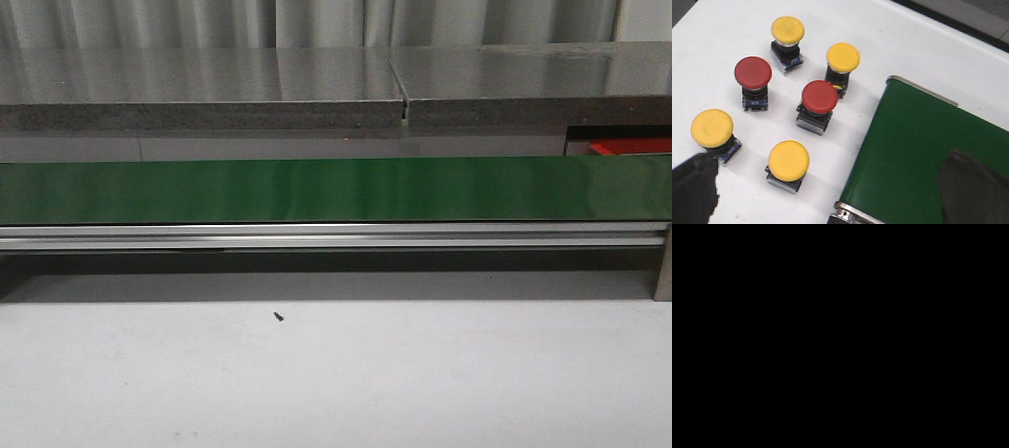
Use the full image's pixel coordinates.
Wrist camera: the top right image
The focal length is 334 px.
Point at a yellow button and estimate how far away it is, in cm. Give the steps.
Location: (788, 161)
Edge pixels: (768, 156), (806, 172)
Size in the image = √((806 − 768)² + (172 − 156)²) = 41 px
Actual size ≈ 3.8 cm
Distance = focal length × actual size ÷ size in the image = 334 × 3.8 ÷ 41 = 31.0 cm
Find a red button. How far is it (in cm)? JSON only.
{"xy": [819, 96], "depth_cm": 34.9}
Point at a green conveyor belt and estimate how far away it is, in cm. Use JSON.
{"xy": [934, 161], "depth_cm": 34.2}
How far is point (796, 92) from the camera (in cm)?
43.0
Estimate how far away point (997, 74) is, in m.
0.49
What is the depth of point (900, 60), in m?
0.47
